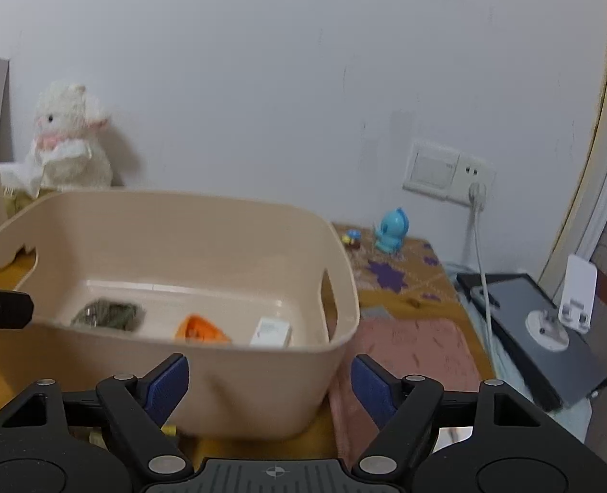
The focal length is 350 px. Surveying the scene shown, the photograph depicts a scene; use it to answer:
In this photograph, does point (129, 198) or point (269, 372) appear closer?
point (269, 372)

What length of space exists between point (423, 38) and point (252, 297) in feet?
1.557

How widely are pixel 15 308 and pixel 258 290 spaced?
273 mm

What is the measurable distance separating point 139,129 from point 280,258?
0.382m

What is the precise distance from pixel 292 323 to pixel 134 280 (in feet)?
0.605

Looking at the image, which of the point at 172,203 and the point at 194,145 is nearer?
the point at 172,203

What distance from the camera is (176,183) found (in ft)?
1.975

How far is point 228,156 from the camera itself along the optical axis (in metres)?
0.580

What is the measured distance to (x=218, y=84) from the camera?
1.710 feet

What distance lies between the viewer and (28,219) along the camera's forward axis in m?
0.267

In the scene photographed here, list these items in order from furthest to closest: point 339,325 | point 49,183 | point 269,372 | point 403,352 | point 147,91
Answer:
point 147,91
point 49,183
point 403,352
point 339,325
point 269,372

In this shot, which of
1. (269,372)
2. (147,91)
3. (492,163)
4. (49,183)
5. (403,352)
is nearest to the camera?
(269,372)

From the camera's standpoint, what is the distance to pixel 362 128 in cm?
55.7

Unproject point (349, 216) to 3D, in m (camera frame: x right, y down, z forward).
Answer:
(0.082, -0.053, 0.631)

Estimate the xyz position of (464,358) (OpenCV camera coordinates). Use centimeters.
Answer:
(14.4, 9.6, 28.4)

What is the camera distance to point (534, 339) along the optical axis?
19.03 inches

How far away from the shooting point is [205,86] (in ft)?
1.715

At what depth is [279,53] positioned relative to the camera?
500mm

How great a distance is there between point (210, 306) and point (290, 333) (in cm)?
9.1

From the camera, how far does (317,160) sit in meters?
0.585

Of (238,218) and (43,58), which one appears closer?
(238,218)

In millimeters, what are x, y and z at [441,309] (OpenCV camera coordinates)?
(186, 81, 448)

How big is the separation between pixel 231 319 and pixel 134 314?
0.327 feet
